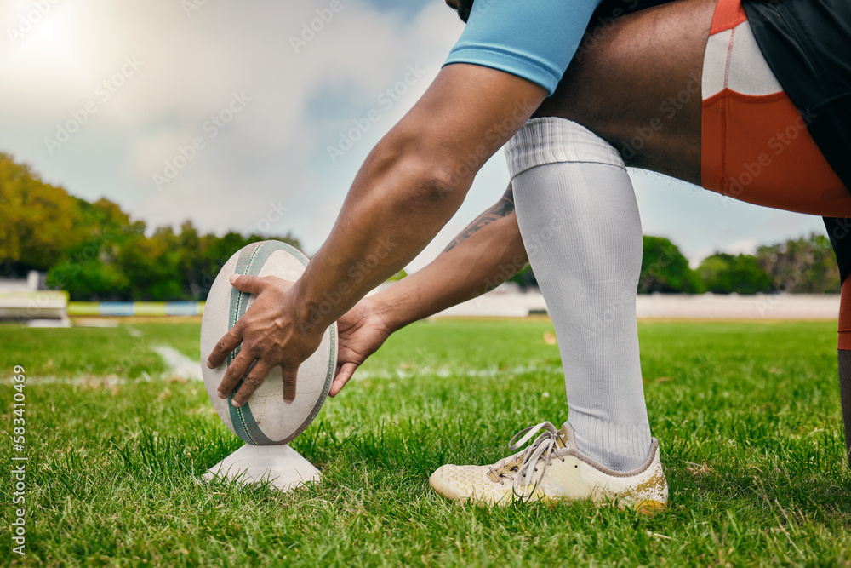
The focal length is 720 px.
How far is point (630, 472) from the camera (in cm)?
84.9
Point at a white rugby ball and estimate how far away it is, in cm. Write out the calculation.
Location: (269, 394)
Edge pixels: (247, 246), (277, 444)
Span in the image = √((277 - 247)² + (444 - 246)²) = 200 px
True span ≈ 27.2 cm
Depth = focal length · true span / span in the image = 720 · 27.2 / 200 = 97.9 cm
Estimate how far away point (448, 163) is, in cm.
65.9
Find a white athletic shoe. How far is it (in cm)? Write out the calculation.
Location: (553, 475)
Edge pixels: (432, 473), (665, 480)
Span in the image = √((665 - 432)² + (480 - 473)²) = 233 px
True span ≈ 28.3 cm
Depth = focal length · true span / span in the image = 720 · 28.3 / 233 = 87.5 cm
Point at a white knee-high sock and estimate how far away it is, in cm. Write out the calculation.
Location: (587, 278)
Edge pixels: (556, 120), (623, 470)
Span in the image = √((623 - 556)² + (470 - 120)²) = 356 px
True span ≈ 41.7 cm
Depth = focal length · true span / span in the image = 720 · 41.7 / 356 = 84.3 cm
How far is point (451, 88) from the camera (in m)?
0.656
